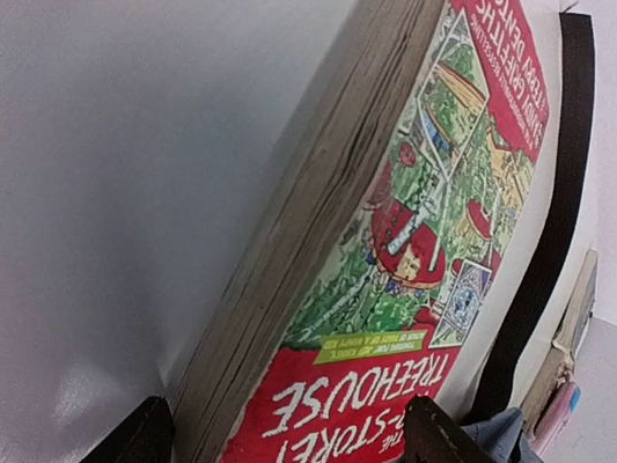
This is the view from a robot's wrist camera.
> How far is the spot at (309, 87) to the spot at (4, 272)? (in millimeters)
88 mm
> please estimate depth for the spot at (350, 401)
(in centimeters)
11 cm
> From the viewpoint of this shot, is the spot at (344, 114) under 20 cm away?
yes
